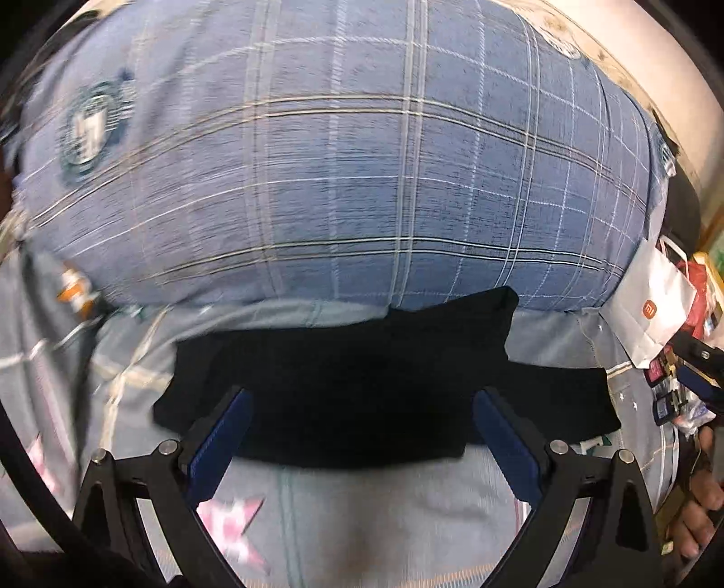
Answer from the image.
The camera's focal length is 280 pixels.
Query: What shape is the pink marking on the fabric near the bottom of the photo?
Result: a star
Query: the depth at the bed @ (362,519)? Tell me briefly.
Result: Close to 0.191 m.
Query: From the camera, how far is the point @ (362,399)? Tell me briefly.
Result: Close to 0.256 m.
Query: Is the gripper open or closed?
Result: The gripper is open.
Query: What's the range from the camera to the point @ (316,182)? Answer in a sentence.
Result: I'd estimate 0.232 m.
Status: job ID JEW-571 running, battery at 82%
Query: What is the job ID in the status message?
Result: JEW-571
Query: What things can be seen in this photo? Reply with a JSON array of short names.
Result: ["blue plaid pillow", "black cloth", "grey patterned bed cover", "white paper bag with an orange logo", "gripper fingers", "person's hand"]
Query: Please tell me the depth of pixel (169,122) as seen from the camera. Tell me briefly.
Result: 0.173 m.
